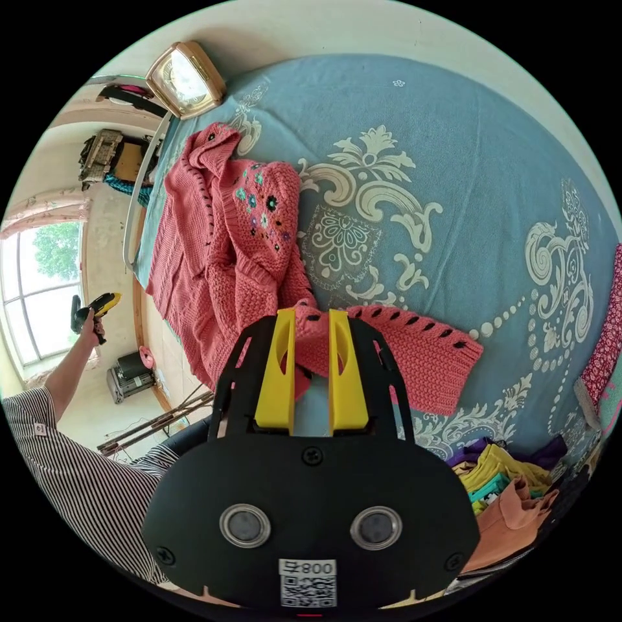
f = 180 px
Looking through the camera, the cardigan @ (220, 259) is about 0.26 metres away.
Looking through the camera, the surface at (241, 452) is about 0.04 metres away.
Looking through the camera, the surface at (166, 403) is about 2.45 metres away.
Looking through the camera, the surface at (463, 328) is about 0.17 metres away.
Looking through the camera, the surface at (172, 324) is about 0.46 metres away.
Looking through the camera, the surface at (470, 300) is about 0.17 metres away.
